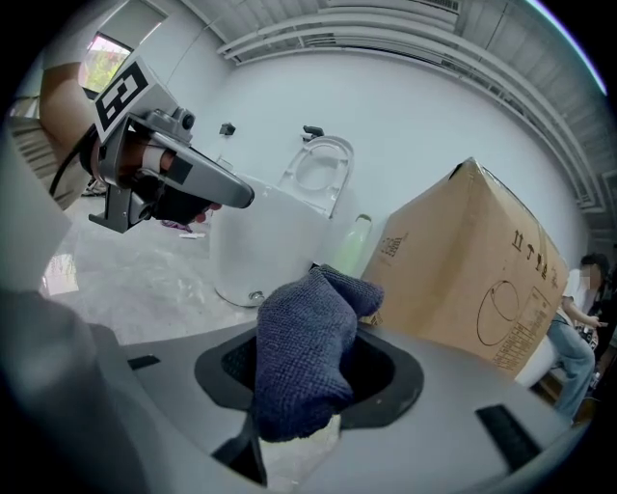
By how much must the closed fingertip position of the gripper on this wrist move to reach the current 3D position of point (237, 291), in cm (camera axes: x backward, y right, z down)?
(-34.8, -23.6, 9.3)

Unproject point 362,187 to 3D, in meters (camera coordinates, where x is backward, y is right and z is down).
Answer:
(-0.964, 0.374, -0.437)

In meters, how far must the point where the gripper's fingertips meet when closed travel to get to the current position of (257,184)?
0.342

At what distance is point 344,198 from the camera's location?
39.67 inches

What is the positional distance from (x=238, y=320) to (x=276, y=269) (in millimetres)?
212

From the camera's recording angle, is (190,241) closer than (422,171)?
Yes

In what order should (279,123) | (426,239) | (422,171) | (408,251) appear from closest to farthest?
1. (426,239)
2. (408,251)
3. (422,171)
4. (279,123)

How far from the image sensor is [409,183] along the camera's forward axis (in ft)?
2.831

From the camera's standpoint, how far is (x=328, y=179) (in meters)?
0.810

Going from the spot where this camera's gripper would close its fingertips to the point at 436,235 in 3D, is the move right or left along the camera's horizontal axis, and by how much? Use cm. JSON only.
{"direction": "right", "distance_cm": 27.7}

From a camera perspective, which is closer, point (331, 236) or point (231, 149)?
point (331, 236)

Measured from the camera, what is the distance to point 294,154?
1100 mm

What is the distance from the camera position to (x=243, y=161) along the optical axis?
4.126ft

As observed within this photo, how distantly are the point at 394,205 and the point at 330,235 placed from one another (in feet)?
1.666

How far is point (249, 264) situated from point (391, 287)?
42.7 cm

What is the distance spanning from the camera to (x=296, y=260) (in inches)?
22.59

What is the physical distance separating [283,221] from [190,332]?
405 millimetres

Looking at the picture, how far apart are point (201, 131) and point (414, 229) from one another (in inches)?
104.46

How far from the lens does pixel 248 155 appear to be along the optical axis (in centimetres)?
123.8

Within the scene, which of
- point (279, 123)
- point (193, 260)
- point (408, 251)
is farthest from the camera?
point (279, 123)

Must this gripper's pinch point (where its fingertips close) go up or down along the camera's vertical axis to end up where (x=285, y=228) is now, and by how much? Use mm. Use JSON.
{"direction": "up", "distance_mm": 115}

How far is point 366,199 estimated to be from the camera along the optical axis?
962 millimetres

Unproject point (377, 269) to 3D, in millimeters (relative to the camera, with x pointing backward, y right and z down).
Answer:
(-612, 302, 93)

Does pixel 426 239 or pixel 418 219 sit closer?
pixel 426 239

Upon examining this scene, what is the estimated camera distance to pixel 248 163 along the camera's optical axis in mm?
1241

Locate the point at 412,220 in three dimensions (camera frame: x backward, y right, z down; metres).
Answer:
(-0.417, 0.336, -0.093)

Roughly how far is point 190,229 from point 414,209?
127.7cm
